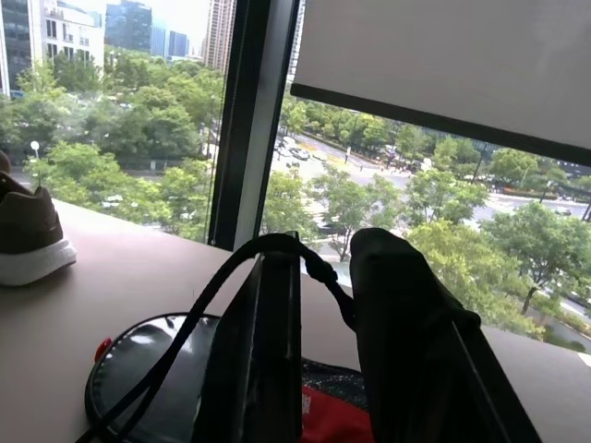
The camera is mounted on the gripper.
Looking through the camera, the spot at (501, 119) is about five hundred seventy-two millimetres away.
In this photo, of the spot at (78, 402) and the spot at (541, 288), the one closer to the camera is the spot at (78, 402).
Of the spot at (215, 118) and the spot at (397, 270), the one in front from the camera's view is the spot at (397, 270).
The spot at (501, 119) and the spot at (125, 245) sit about six hundred forty-five millimetres from each other.
